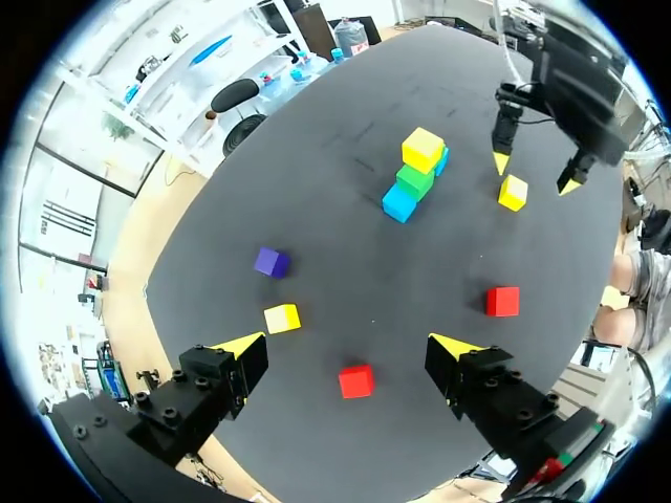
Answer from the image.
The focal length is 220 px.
Tell me the width of the purple cube at (271,262) in the real world. Report lengths in cm. Leave out the unit.
4.3
Camera distance of the purple cube at (271,262) (cm)? Leave out the unit.
26.3
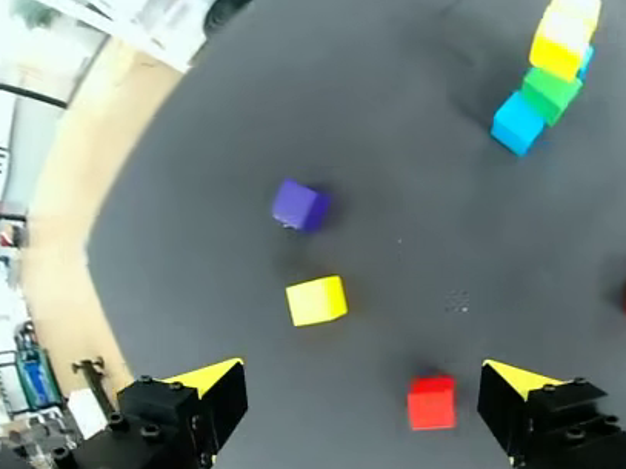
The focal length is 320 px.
Tell me the width of the yellow cube at (317,300) in the real world. Report lengths in cm. Leave out the unit.
4.3
Camera distance of the purple cube at (297,203) (cm)? Leave out the unit.
23.7
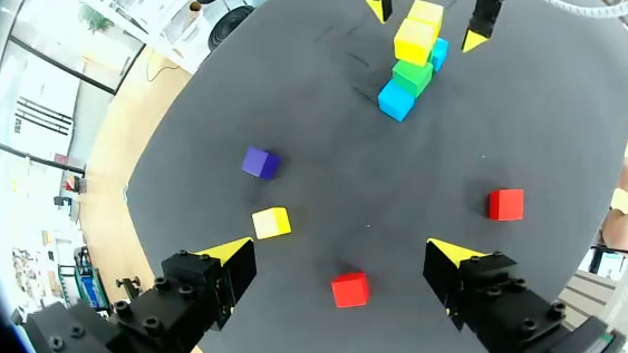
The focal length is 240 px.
Camera distance of the purple cube at (259,164) (cm)? Leave out the unit.
26.3
